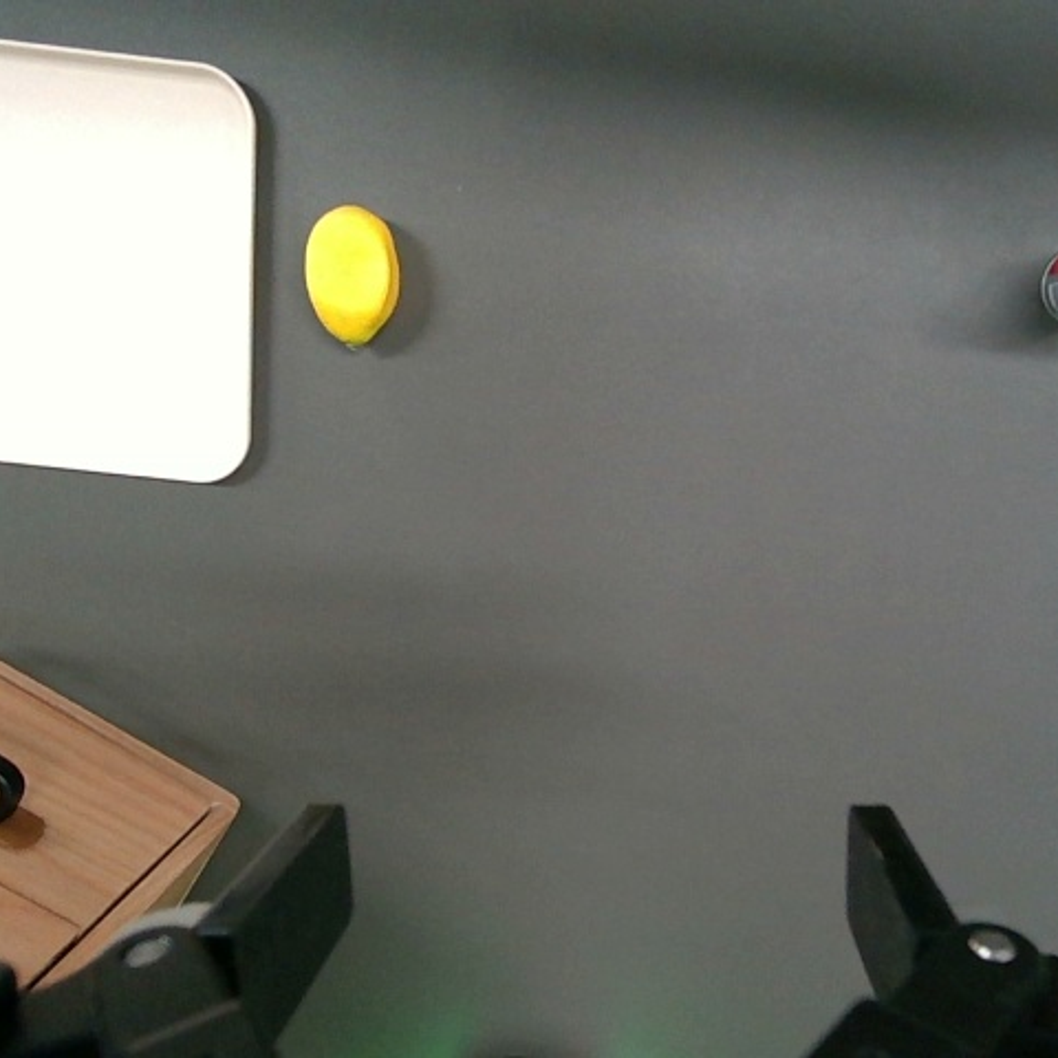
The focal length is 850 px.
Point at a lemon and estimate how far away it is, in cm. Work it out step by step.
Position in the image: (351, 254)
Edges: (341, 205), (364, 342)
Span in pixels = √((364 − 341)² + (342 − 205)²) = 139 px
Actual span ≈ 8.5 cm
Depth = focal length × actual span ÷ span in pixels = 850 × 8.5 ÷ 139 = 52.0 cm
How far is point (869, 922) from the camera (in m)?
0.12
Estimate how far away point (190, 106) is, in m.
0.55
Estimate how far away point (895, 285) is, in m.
0.57
